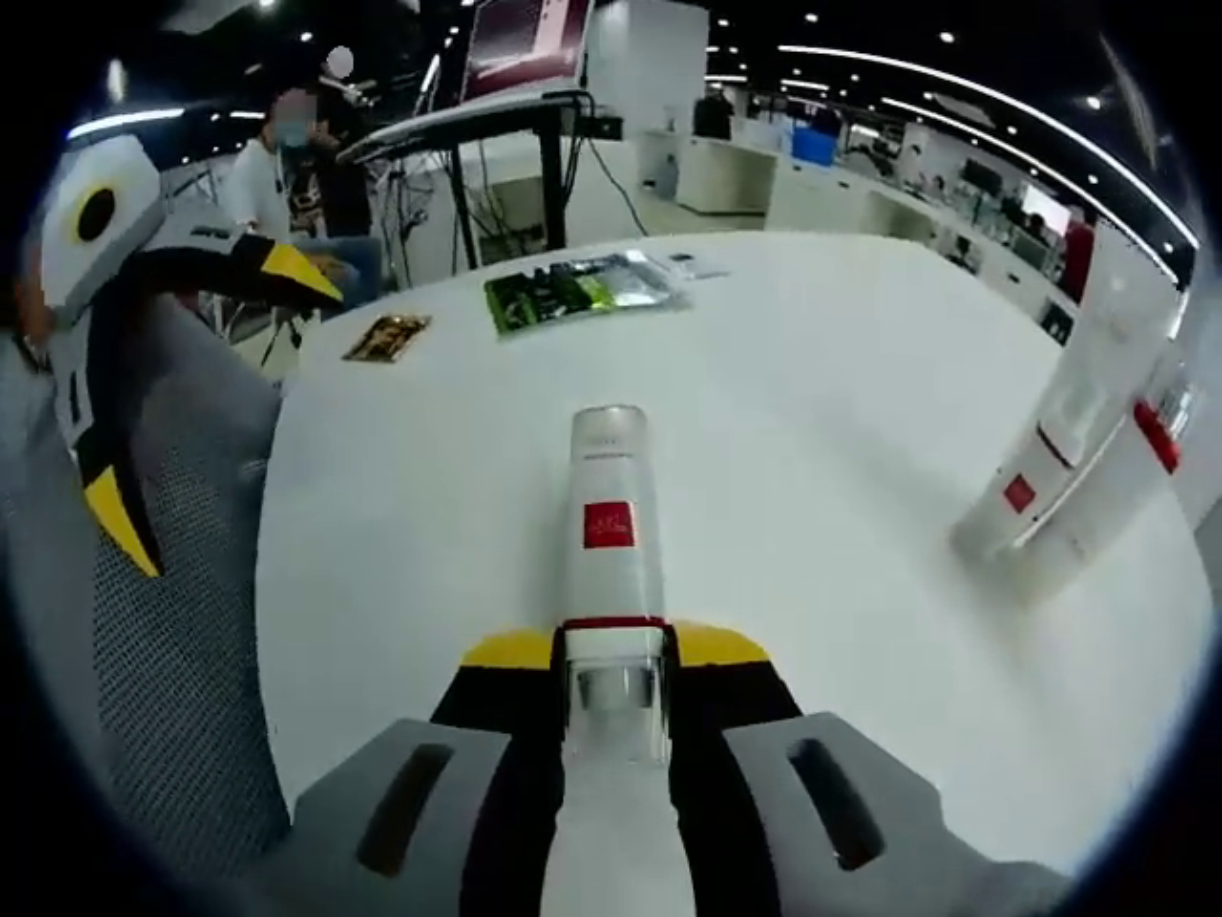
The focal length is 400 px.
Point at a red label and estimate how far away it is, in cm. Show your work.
Pixel: (611, 528)
Endpoints: (584, 526), (633, 523)
Apparent span = sqrt((633 - 584)^2 + (526 - 523)^2) = 49 px
Actual span: about 1.5 cm
Depth = focal length * actual span / apparent span = 400 * 1.5 / 49 = 12.2 cm
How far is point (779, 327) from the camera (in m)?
0.291
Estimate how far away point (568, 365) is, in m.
0.250
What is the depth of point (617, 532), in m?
0.118
